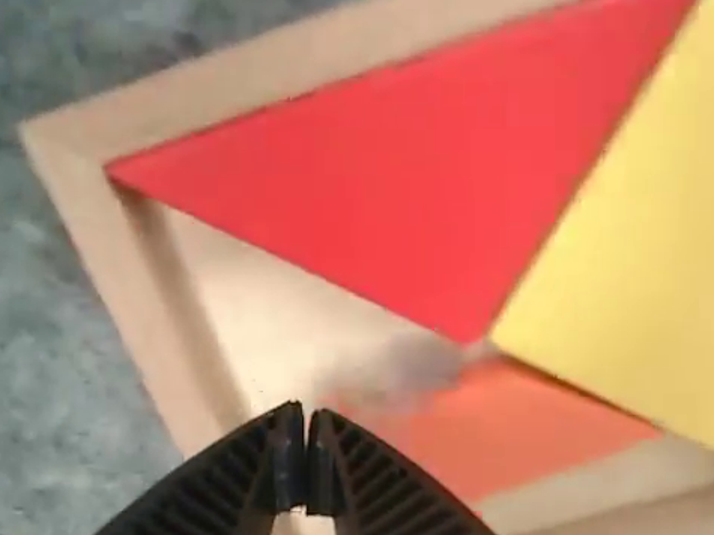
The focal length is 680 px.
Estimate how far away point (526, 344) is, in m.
0.126
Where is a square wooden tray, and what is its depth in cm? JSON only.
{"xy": [233, 332], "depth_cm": 13.1}
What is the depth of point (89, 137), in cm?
11.1
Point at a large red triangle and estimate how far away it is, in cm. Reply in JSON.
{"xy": [414, 182], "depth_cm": 11.3}
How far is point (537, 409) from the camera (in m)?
0.133
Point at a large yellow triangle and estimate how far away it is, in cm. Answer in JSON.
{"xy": [641, 302], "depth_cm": 12.3}
